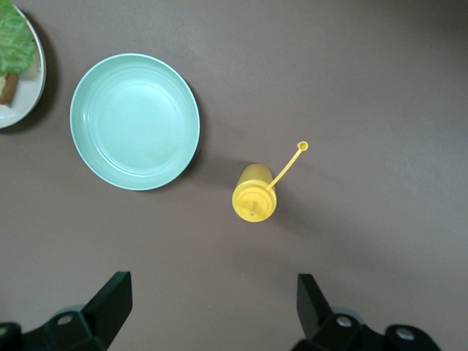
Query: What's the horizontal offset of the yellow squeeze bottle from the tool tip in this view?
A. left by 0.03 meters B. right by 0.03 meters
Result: B
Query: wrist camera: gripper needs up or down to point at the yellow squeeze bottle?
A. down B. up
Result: B
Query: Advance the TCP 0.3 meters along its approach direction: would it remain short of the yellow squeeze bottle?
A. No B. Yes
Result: A
